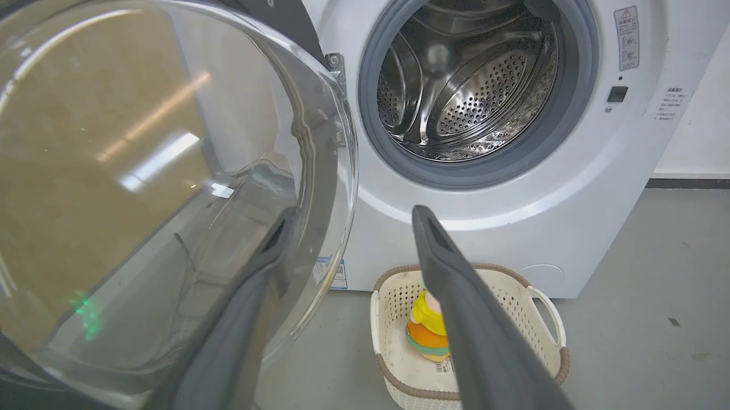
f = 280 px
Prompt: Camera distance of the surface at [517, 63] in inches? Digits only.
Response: 27.3

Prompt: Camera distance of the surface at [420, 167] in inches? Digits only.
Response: 19.9

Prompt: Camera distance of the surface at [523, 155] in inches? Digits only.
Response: 18.3

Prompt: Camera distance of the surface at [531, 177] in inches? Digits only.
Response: 19.0

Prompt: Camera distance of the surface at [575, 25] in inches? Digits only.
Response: 13.6

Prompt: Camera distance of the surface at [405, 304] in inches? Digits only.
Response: 23.9

